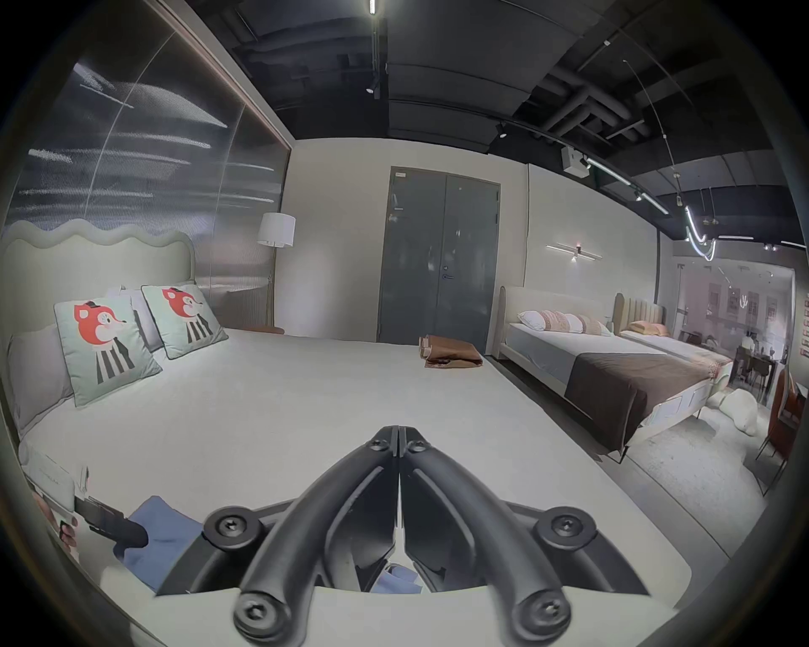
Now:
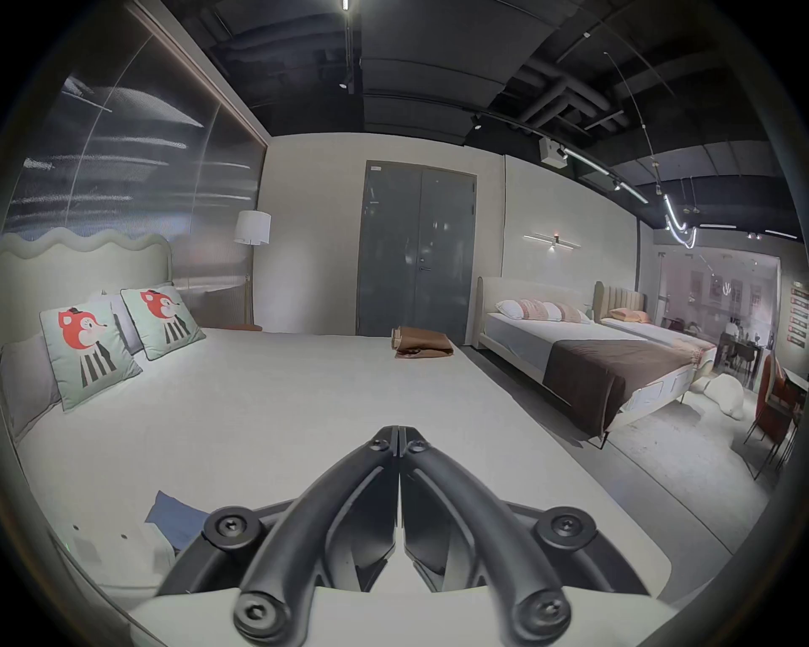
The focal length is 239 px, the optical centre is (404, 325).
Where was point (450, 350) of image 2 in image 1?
[479, 361]
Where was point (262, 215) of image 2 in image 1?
[286, 218]
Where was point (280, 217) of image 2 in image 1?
[304, 220]
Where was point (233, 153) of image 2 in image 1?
[257, 155]
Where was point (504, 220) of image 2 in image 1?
[528, 230]
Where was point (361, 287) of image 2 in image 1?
[384, 294]
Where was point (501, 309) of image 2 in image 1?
[523, 320]
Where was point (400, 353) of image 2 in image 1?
[429, 362]
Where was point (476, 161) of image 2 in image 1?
[500, 169]
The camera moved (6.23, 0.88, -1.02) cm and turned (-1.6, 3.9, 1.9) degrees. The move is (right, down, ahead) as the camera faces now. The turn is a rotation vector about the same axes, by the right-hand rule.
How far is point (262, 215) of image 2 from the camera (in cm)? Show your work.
Same point in image 1: (286, 218)
Lens distortion: too large to triangulate
Estimated depth ≈ 185.1 cm
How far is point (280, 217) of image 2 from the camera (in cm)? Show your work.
Same point in image 1: (304, 220)
Lens distortion: too large to triangulate
Estimated depth ≈ 253.5 cm
